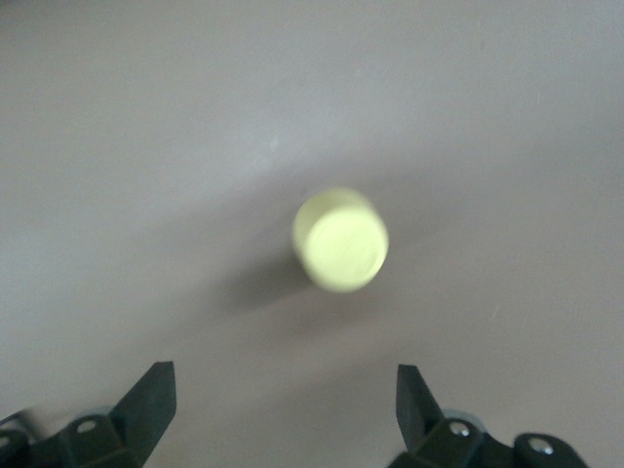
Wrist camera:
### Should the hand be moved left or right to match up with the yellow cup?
Right

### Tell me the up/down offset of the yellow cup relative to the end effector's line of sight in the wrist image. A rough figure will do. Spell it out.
Two inches up

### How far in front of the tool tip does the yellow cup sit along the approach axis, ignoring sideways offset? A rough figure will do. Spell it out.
Four inches

